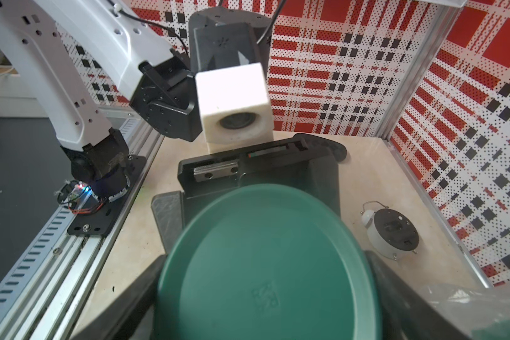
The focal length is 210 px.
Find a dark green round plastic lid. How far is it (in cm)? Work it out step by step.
Position in the image: (276, 246)
Endpoints: (165, 263), (366, 263)
Size in pixels = 366 − 165 = 201 px
True size ≈ 7.1 cm
Depth = focal length × true size / size in pixels = 210 × 7.1 / 201 = 7.4 cm
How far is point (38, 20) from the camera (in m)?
0.259
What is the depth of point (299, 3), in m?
0.532
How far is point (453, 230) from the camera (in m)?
0.529
